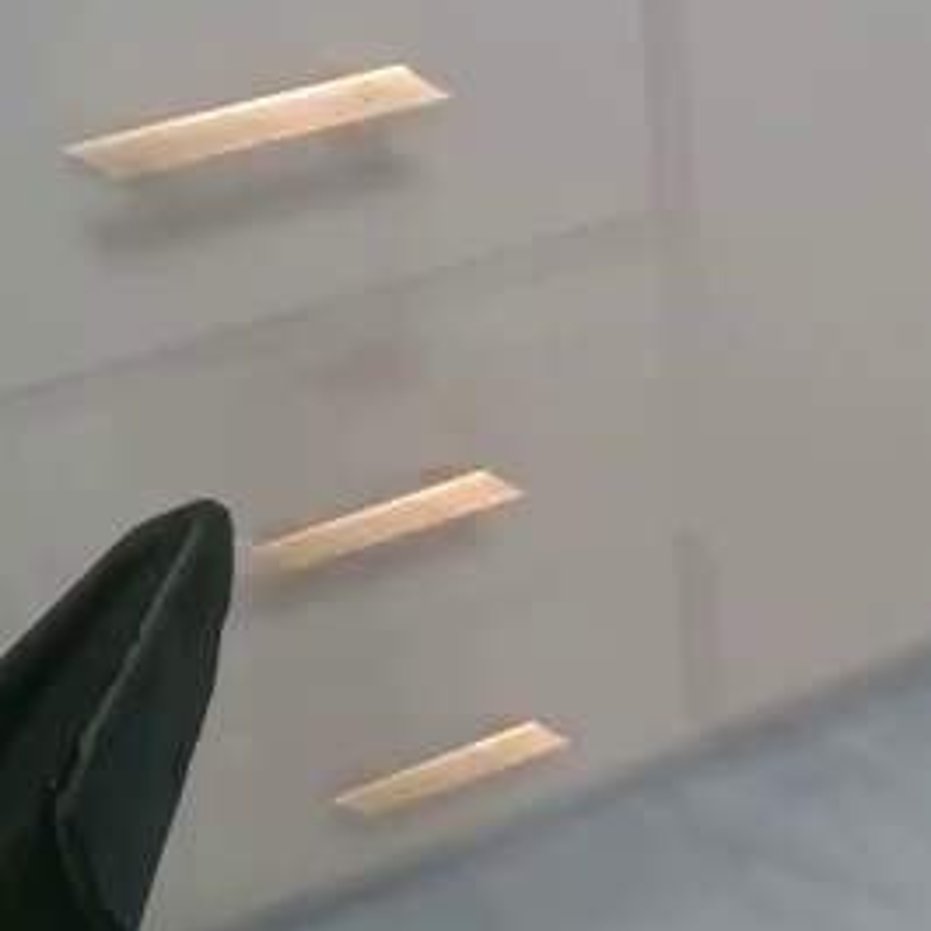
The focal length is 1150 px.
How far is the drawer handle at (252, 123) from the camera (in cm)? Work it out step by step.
Physical size ~ 15.8 cm
Edge pixels: (92, 164), (425, 81)
Apparent size = sqrt((425 - 92)**2 + (164 - 81)**2) = 343 px
Depth = focal length * physical size / apparent size = 1150 * 15.8 / 343 = 53.0 cm
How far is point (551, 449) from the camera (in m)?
0.74
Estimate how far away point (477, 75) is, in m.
0.57
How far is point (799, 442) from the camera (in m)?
0.83
